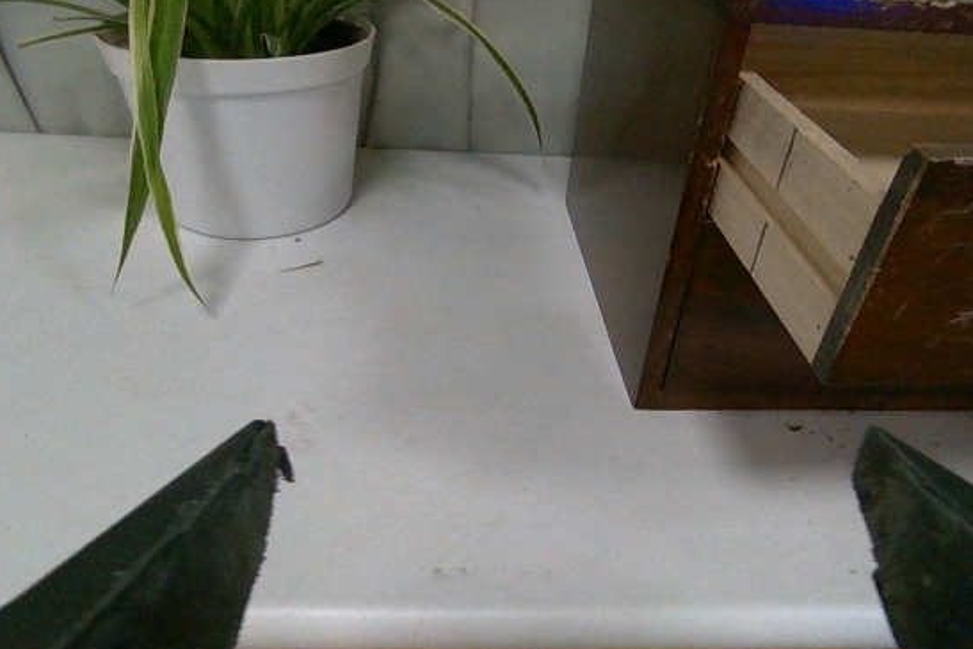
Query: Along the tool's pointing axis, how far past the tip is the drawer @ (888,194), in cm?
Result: 10.8
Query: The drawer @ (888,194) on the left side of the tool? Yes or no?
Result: no
